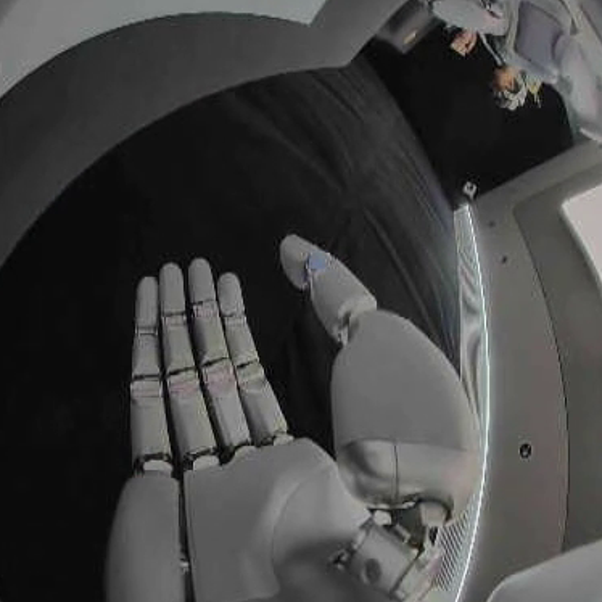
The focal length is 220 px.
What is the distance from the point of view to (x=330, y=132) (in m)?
1.061

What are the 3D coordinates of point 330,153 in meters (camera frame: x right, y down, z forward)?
(0.152, -0.594, 1.006)

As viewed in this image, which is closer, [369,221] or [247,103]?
[247,103]

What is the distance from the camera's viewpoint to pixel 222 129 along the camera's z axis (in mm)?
636

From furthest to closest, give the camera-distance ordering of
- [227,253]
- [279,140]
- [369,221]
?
[369,221] → [279,140] → [227,253]

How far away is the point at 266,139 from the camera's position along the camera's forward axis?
0.751 metres

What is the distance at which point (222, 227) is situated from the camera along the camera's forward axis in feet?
1.860

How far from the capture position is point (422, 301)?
4.323 feet

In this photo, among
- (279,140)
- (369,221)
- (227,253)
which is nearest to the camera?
(227,253)

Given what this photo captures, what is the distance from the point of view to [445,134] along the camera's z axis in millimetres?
2367

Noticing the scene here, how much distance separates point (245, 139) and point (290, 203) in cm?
25.2

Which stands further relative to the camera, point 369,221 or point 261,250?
point 369,221

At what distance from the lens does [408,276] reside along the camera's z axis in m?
1.246

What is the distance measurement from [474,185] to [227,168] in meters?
3.613

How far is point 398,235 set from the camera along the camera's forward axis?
4.197ft

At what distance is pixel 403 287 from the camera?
117.2 centimetres

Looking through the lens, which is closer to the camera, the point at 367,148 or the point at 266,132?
the point at 266,132

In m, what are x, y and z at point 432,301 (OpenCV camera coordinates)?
(0.962, -0.006, 1.439)

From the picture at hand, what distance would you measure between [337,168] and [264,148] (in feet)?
1.389

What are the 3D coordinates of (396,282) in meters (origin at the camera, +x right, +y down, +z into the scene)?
(0.525, -0.086, 1.134)

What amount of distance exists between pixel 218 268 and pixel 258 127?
1.689 ft

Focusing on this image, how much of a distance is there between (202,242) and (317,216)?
470 mm

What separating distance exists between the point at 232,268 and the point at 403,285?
98.1 cm
